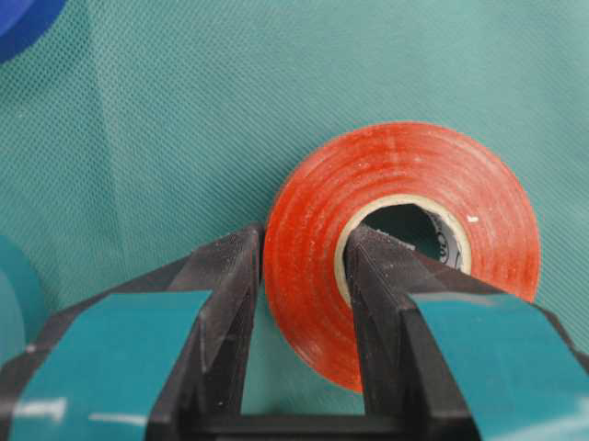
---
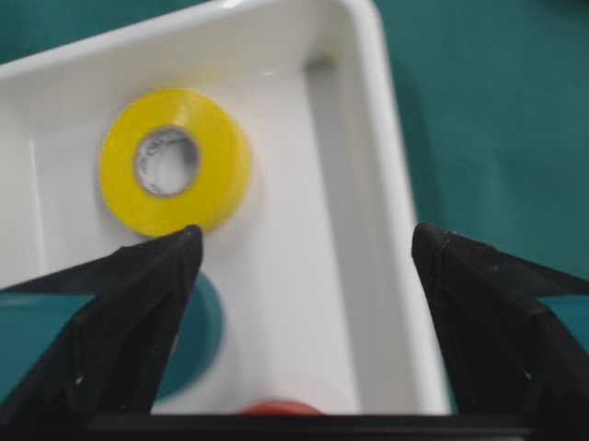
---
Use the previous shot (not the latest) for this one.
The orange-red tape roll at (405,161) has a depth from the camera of six inches.
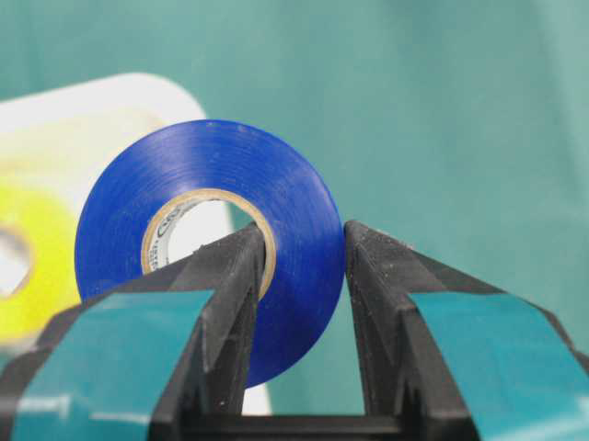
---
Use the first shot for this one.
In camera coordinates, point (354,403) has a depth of seven inches.
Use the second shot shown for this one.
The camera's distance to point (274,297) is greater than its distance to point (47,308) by seven inches.
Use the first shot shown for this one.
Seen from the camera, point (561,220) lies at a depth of seven inches.
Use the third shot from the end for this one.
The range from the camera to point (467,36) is seven inches.
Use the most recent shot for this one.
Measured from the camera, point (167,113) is nine inches away.
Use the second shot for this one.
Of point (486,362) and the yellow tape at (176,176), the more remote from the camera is the yellow tape at (176,176).
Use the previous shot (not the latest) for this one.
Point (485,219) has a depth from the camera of ten inches.
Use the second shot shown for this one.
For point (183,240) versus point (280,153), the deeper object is point (280,153).
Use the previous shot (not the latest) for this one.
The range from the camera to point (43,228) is thirteen inches.
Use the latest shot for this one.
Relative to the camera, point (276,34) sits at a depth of eleven inches.
